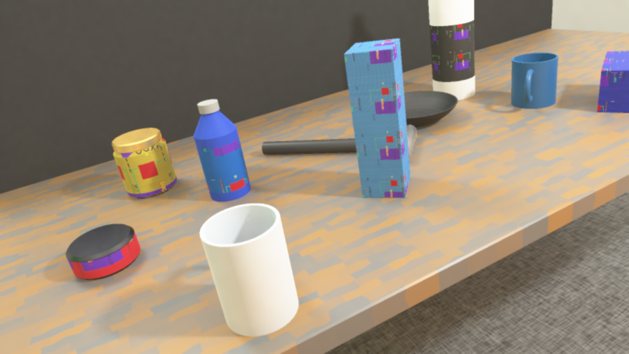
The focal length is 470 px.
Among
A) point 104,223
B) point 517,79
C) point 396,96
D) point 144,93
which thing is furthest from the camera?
point 144,93

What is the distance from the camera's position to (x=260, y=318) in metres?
0.441

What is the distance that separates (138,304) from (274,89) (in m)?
0.696

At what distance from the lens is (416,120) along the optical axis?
84.1cm

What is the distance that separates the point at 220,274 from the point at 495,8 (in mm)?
1254

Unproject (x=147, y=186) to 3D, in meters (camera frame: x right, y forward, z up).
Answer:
(-0.275, 0.771, -0.016)

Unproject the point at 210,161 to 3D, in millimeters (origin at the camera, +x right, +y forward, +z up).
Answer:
(-154, 698, 24)

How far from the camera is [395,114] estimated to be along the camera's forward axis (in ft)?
1.963

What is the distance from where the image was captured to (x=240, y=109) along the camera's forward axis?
109.2 cm

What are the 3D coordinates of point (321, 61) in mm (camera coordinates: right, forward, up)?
(16, 1151, 284)

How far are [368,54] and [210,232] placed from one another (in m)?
0.289

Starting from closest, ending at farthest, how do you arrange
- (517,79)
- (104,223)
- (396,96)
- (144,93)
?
(396,96) < (104,223) < (517,79) < (144,93)

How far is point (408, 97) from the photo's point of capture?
98.0cm

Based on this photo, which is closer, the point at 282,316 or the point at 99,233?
the point at 282,316

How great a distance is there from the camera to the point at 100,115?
0.957 metres

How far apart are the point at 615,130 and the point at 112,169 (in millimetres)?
903

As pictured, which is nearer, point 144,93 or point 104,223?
point 104,223

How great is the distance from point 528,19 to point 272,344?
4.499 feet

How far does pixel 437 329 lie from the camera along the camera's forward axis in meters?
1.253

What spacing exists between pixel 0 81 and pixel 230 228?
0.663m

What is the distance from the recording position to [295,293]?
0.471 metres

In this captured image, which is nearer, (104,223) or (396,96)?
(396,96)

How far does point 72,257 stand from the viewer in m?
0.575
